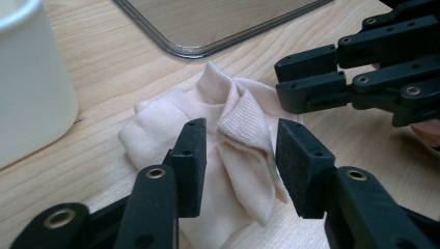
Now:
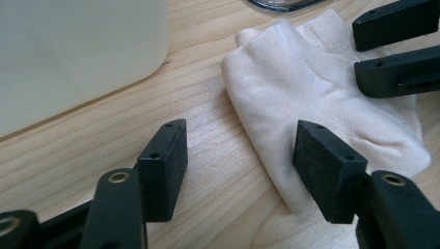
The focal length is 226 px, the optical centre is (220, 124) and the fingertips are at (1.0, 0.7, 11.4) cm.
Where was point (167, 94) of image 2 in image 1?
[80, 154]
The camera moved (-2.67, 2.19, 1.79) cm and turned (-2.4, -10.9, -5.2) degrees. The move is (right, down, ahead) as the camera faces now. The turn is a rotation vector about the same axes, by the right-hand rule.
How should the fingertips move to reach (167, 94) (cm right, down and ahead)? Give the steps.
In image 1: (80, 154)
Lens distortion: small
Corrected for the turn = (80, 154) rotated by (2.4, 10.9, 5.2) degrees = (133, 132)
Shift in y = 132 − 94 = 38 px
Pixels from centre = 132 − 124 = 8 px
Depth = (focal length × move down − pixels from centre × move ahead) ÷ shift = (226 × 2.19 − 8 × 1.79) ÷ 38 = (494.94 − 14.32) ÷ 38 = 480.62 ÷ 38 = 12.6 cm
Right of the camera = (x − centre x) × depth ÷ focal length = (167 − 220) × 12.6 ÷ 226 = -3.0 cm
Down from the camera = (y − centre y) × depth ÷ focal length = (94 − 124) × 12.6 ÷ 226 = -1.7 cm
From the fingertips = (right, down, depth) − fingertips = (-3.0, -1.7, 12.6) − (1.0, 0.7, 11.4) = (-4.0, -2.4, 1.2) cm
Between the fingers? no
